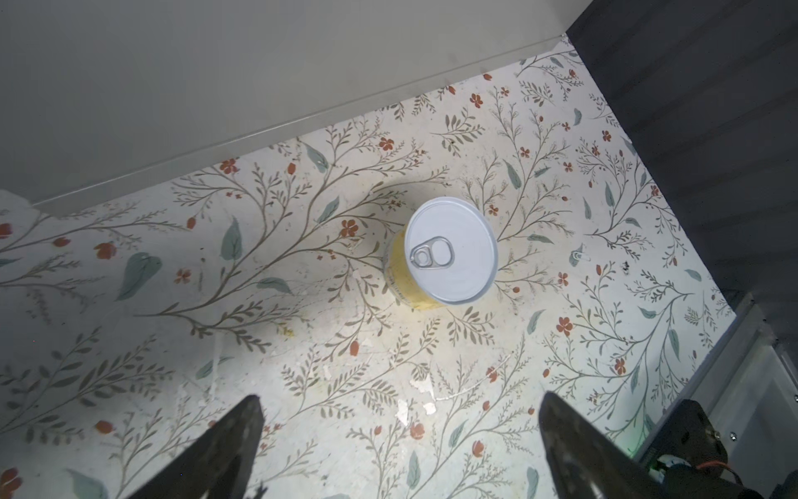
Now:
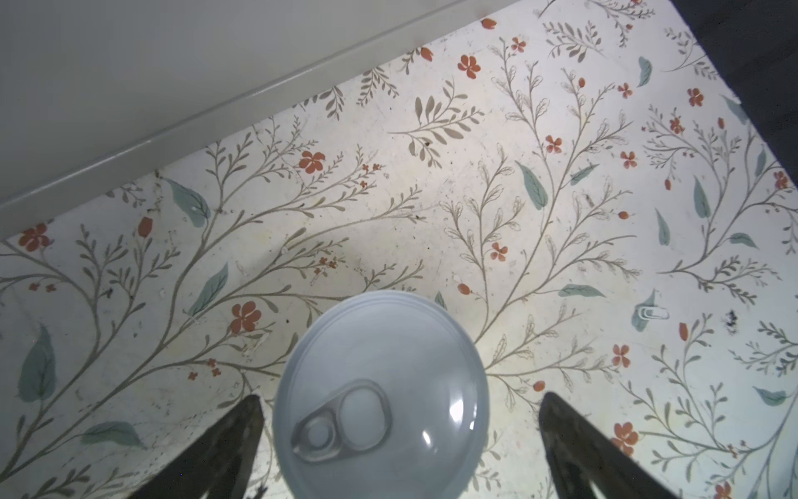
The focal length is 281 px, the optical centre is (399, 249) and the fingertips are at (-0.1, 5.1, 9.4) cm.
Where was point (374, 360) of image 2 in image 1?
[445, 228]
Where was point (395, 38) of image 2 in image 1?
[435, 79]
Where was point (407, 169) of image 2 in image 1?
[440, 155]
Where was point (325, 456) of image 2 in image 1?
[425, 264]
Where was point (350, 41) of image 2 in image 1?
[415, 78]
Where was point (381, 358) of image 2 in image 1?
[448, 226]
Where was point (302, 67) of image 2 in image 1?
[383, 90]
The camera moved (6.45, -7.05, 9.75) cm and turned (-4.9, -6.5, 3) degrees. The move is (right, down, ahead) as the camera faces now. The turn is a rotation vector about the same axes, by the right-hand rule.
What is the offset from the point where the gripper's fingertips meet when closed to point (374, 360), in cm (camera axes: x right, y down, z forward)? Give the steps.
In image 1: (445, 228)
Lens distortion: small
With the camera's turn undone = (445, 228) rotated by (4.9, 6.5, -3) degrees = (477, 199)
Disparity in y = 199 - 360 = -161 px
Pixels from centre = 199 - 249 = -50 px
Depth = (focal length * move down - pixels from centre * move ahead) / disparity = (281 * (-7.05) - (-50) * 9.75) / (-161) = (-1981.05 - (-487.5)) / (-161) = -1493.55 / (-161) = 9.3 cm
Right of the camera ~ -0.8 cm
Down from the camera ~ 3.4 cm
From the fingertips = (right, down, depth) - fingertips = (-0.8, 3.4, 9.3) - (-0.1, 5.1, 9.4) = (-0.7, -1.7, -0.1) cm
Between the fingers? maybe
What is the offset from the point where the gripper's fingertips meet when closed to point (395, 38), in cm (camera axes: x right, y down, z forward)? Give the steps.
In image 1: (435, 79)
Lens distortion: small
With the camera's turn undone = (435, 79) rotated by (4.9, 6.5, -3) degrees = (461, 38)
Disparity in x = 461 - 395 = 66 px
Pixels from centre = 461 - 399 = 62 px
Depth = (focal length * move right - pixels from centre * move ahead) / disparity = (281 * 6.45 - 62 * 9.75) / 66 = (1812.45 - 604.5) / 66 = 1207.95 / 66 = 18.3 cm
Right of the camera ~ -0.3 cm
Down from the camera ~ -12.9 cm
From the fingertips = (right, down, depth) - fingertips = (-0.3, -12.9, 18.3) - (-0.1, 5.1, 9.4) = (-0.2, -18.0, 8.9) cm
Between the fingers? no
